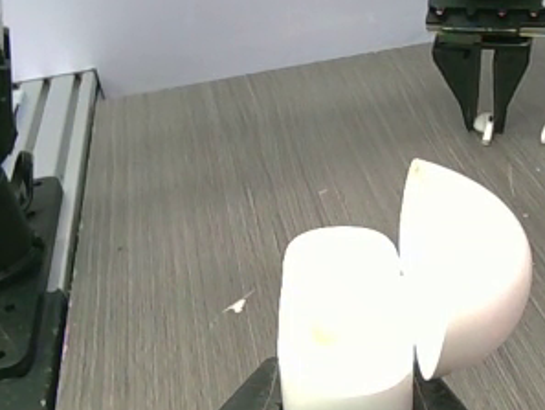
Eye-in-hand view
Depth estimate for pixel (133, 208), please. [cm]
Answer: 52.0 centimeters
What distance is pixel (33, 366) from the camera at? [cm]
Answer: 39.8 centimeters
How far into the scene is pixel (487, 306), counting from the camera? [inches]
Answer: 3.9 inches
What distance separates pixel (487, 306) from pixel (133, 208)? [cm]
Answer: 43.9 centimeters
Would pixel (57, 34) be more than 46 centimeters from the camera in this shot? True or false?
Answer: true
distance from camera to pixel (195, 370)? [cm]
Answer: 37.7 centimeters
